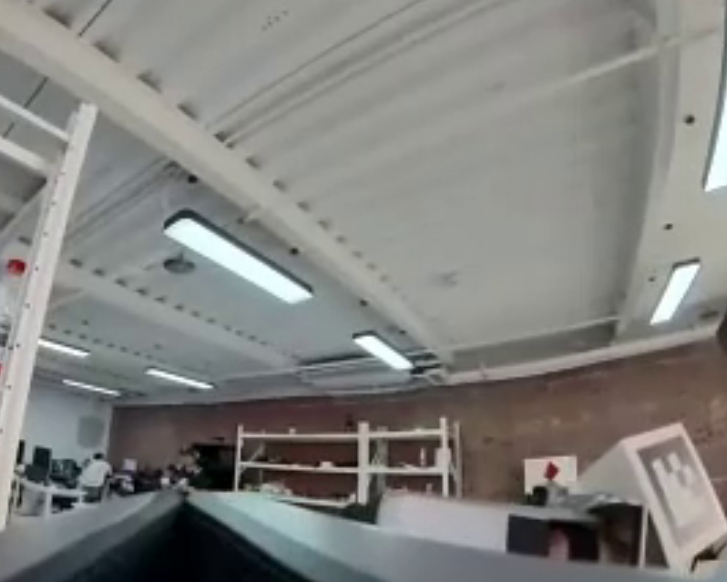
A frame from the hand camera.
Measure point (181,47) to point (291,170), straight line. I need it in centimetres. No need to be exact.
91 centimetres.
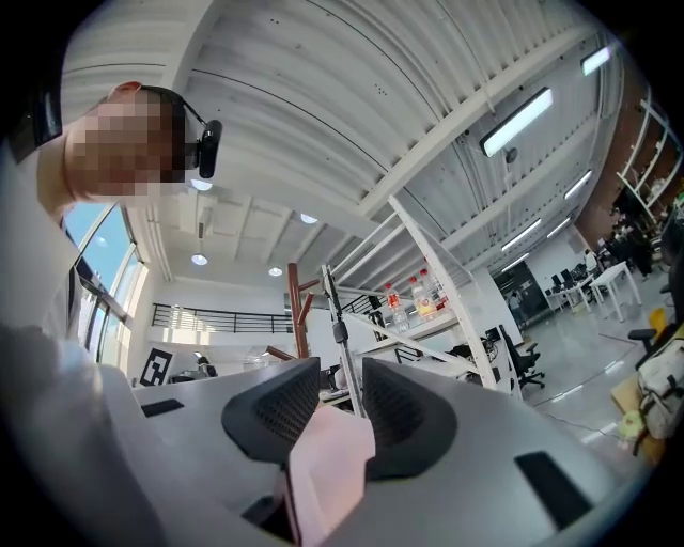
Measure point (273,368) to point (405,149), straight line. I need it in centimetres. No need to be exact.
182 centimetres.
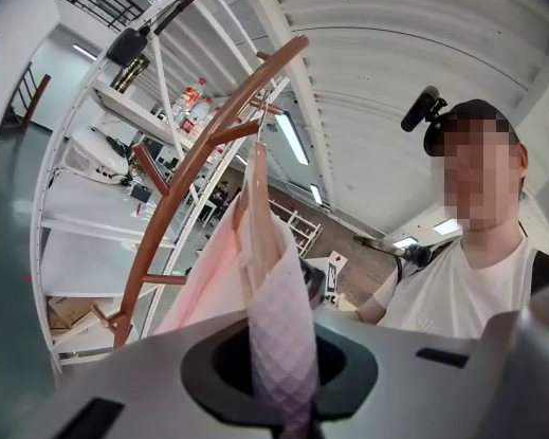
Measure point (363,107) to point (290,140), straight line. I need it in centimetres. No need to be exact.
114 centimetres.
